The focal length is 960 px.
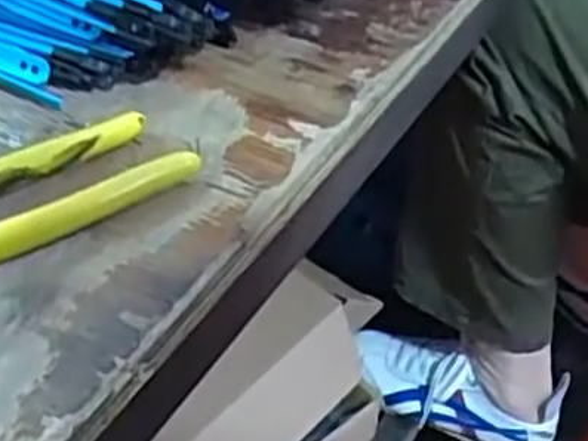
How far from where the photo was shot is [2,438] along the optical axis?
0.293 meters

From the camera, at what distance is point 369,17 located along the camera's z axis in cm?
53.4

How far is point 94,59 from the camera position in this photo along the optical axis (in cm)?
45.0

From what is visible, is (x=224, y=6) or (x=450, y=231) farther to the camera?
(x=450, y=231)

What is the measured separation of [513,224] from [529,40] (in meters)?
0.180

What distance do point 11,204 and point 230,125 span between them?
0.108m

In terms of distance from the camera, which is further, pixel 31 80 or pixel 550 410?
pixel 550 410

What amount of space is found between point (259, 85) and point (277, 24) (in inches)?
2.55

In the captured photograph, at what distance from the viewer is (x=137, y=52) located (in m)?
0.450

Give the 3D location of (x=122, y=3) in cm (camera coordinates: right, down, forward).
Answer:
(-7.8, -9.8, 44.1)

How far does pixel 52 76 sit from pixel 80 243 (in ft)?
0.385

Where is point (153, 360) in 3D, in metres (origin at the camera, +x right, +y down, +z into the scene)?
(-0.050, 0.049, 0.333)

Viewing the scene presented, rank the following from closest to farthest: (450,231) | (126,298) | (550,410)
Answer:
(126,298), (450,231), (550,410)

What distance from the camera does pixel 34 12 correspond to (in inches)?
17.83

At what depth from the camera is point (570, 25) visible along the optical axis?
78.5 centimetres

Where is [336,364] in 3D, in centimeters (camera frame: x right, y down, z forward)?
(4.5, 15.0, 98.5)

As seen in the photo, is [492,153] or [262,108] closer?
[262,108]

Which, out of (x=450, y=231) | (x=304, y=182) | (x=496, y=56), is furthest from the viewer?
(x=450, y=231)

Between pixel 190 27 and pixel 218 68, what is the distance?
0.042 m

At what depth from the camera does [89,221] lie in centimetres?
37.3

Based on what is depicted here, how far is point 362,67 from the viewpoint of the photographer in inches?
19.11

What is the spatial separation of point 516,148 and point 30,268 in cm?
54.4

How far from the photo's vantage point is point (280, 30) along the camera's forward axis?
0.512m
